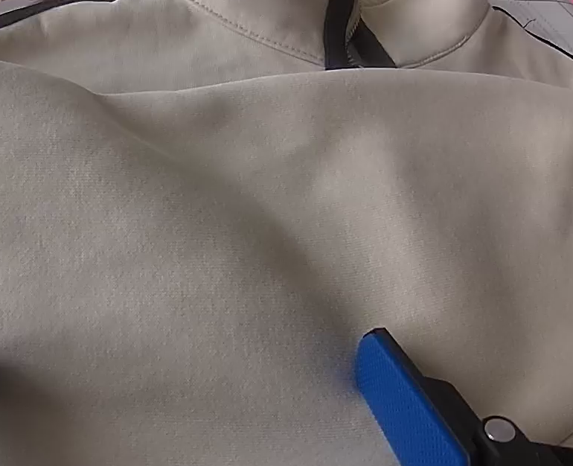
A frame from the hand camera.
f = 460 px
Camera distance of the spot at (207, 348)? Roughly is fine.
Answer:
roughly 11 cm
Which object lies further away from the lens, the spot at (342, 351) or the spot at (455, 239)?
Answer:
the spot at (455, 239)
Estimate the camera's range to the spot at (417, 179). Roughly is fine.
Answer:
roughly 15 cm
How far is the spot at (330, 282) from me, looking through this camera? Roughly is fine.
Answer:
roughly 12 cm
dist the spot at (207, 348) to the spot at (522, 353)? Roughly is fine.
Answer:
roughly 9 cm
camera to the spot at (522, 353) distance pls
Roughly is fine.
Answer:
roughly 12 cm
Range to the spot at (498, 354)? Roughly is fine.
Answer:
roughly 12 cm
